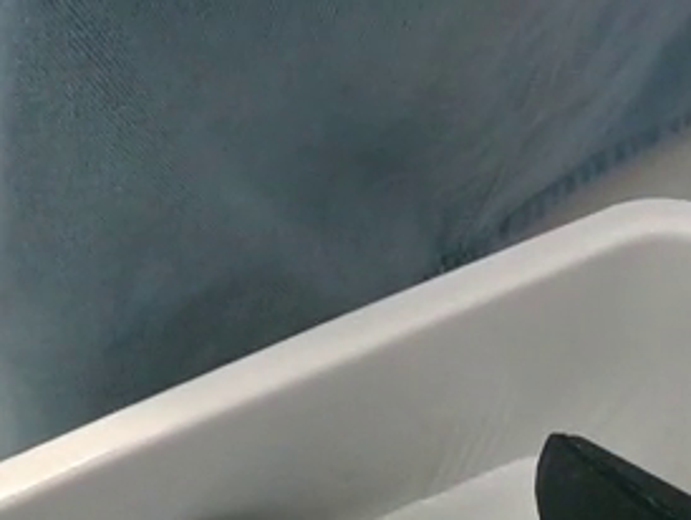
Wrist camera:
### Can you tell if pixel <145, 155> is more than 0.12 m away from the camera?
Yes

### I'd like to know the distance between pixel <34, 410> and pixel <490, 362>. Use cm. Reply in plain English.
The actual distance between pixel <34, 410> and pixel <490, 362> is close to 14.2 cm.

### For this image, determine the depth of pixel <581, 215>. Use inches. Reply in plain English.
Measured from the camera, pixel <581, 215> is 19.8 in away.

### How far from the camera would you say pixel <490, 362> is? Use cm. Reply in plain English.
Pixel <490, 362> lies at roughly 31.4 cm from the camera.

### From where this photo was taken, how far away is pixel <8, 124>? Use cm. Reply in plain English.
From the lens, pixel <8, 124> is about 20.3 cm away.

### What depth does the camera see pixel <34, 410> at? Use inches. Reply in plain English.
The distance from the camera to pixel <34, 410> is 11.4 in.

